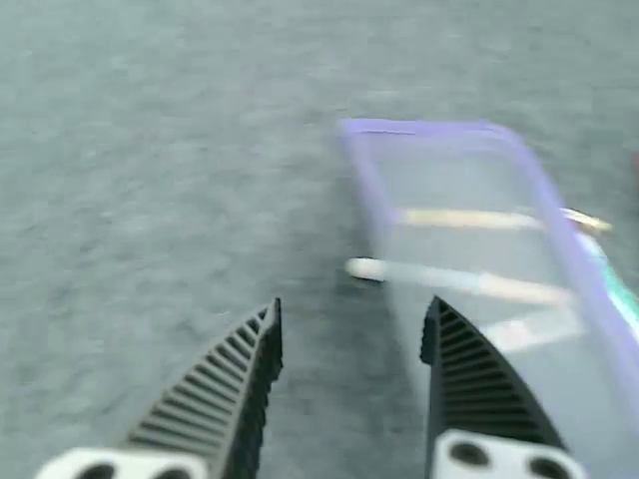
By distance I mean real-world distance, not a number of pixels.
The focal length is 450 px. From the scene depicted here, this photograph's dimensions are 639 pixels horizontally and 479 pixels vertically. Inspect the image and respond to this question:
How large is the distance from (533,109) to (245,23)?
21.1cm

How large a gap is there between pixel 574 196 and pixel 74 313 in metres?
0.309

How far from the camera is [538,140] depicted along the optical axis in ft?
1.016

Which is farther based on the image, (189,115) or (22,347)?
(189,115)

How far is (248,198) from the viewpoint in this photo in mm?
271

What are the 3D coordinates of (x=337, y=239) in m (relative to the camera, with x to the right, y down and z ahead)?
(0.012, -0.001, 0.268)

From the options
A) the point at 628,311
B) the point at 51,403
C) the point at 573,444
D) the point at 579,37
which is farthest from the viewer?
the point at 579,37

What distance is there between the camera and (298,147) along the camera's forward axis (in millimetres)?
287

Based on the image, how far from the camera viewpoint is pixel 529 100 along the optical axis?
0.321m

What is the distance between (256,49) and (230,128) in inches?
2.59

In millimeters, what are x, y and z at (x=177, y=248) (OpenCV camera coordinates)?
(-79, 5, 255)

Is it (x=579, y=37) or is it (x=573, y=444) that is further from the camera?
(x=579, y=37)

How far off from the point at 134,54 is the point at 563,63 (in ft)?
1.006

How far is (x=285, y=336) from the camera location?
24.5 centimetres

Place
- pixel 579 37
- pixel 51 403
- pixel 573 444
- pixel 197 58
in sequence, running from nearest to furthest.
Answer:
pixel 51 403
pixel 573 444
pixel 197 58
pixel 579 37

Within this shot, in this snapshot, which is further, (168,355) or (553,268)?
(553,268)

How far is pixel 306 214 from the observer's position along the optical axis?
27.1 cm

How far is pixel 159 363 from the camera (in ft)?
0.764

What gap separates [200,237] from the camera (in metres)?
0.259

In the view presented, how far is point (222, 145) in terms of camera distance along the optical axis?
0.921ft

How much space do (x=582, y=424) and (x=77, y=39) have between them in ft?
1.261

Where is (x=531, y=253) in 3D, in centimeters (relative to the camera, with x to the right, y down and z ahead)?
(13.2, 0.8, 27.9)

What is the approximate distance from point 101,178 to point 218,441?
226 mm
